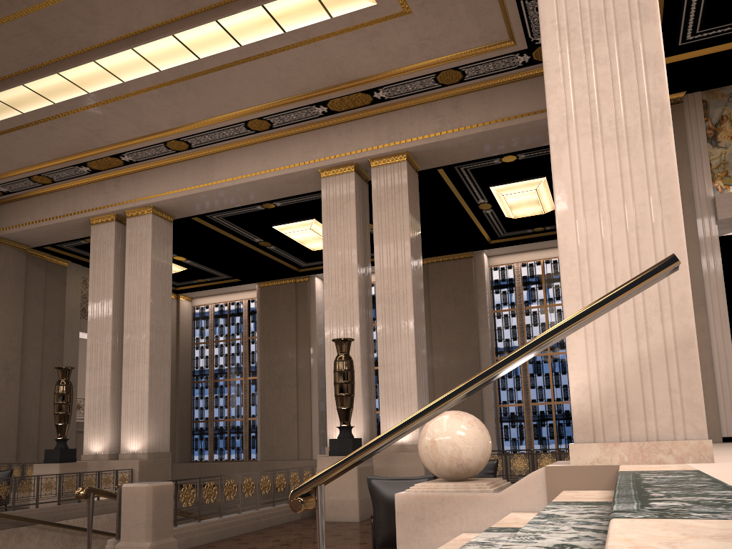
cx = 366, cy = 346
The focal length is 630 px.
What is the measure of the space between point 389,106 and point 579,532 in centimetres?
1072

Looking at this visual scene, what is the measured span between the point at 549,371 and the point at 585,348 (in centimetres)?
1395

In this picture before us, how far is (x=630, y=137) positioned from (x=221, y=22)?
24.5 ft

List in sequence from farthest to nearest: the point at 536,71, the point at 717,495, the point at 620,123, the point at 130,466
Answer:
the point at 130,466, the point at 536,71, the point at 620,123, the point at 717,495

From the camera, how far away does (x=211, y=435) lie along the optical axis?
21.0m

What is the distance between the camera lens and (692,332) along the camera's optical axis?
352cm

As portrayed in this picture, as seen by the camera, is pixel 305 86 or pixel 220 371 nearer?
pixel 305 86

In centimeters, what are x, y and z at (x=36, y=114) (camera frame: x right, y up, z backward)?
(-605, 428, -1157)

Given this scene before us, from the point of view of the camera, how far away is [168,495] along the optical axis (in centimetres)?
644

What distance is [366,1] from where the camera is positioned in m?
8.90

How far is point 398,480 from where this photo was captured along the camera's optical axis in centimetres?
567

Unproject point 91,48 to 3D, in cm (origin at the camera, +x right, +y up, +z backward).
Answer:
(-435, 471, -996)

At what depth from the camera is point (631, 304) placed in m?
3.66

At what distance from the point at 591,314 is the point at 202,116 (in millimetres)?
10570

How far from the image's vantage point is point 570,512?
2559mm

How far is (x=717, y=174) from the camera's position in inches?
375

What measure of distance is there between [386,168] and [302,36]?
2806 mm

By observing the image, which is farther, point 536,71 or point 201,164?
point 201,164

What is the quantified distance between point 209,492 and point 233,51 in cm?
681

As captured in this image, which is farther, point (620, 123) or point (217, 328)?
point (217, 328)

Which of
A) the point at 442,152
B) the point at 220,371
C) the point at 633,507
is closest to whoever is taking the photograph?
the point at 633,507

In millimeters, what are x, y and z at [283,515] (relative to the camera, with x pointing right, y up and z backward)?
(-1224, -2504, -9335)

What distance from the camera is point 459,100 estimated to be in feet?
36.2
